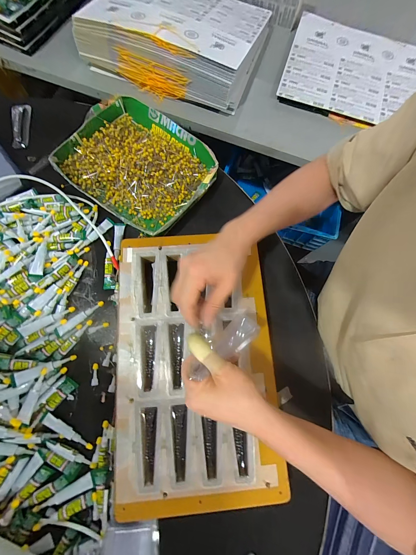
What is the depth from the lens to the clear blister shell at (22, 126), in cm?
47.2
